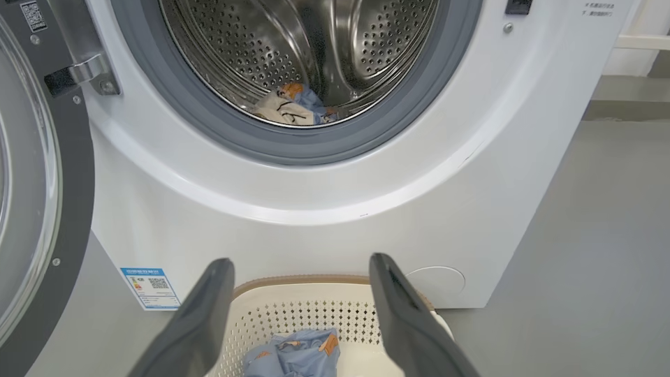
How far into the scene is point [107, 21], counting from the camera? About 29.5 cm from the camera.
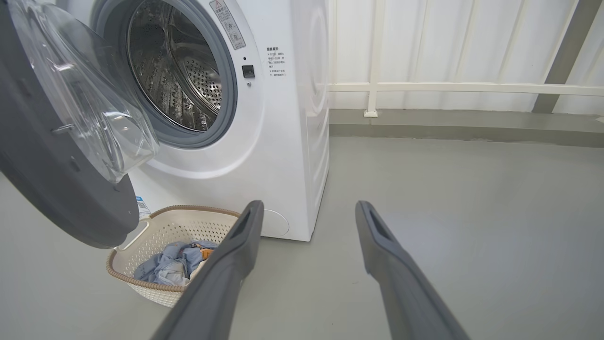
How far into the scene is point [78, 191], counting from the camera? About 25.6 cm from the camera.
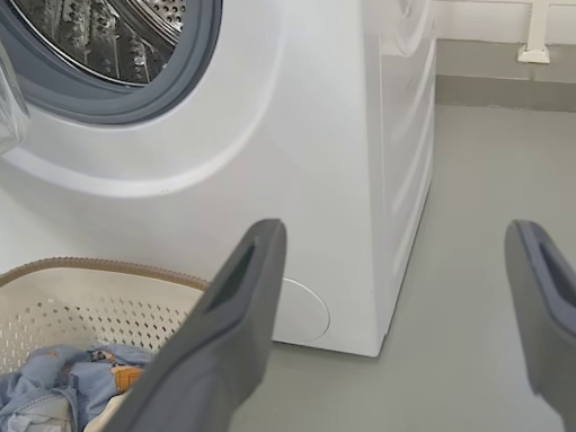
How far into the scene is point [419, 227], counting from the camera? About 85.5 cm from the camera.
